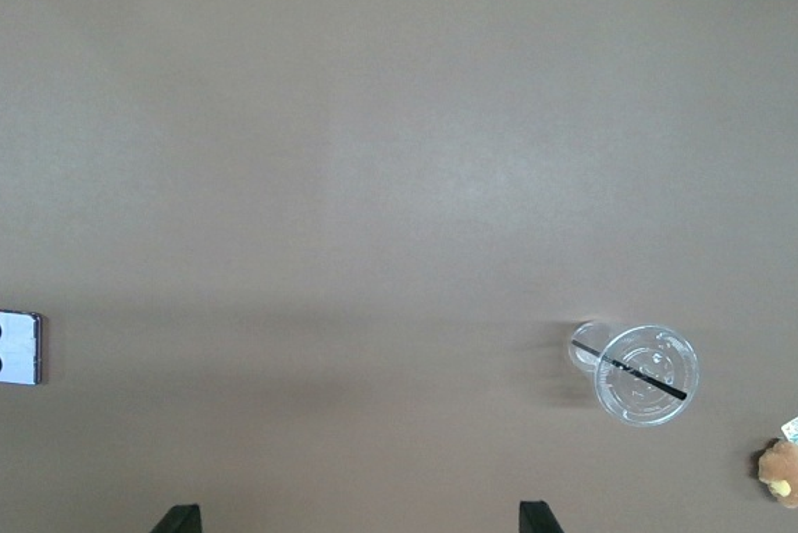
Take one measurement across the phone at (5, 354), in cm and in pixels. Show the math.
Real span ~ 8.5 cm
Endpoints: (5, 381), (7, 310)
Span in the image = sqrt((7 - 5)**2 + (381 - 310)**2) = 71 px
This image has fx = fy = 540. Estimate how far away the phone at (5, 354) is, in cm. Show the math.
Depth = focal length * real span / span in the image = 540 * 8.5 / 71 = 64.6 cm
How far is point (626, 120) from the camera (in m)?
0.61
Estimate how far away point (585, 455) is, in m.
0.67
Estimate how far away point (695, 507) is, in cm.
67.5
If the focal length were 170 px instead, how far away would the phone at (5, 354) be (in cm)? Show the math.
Depth = focal length * real span / span in the image = 170 * 8.5 / 71 = 20.4 cm
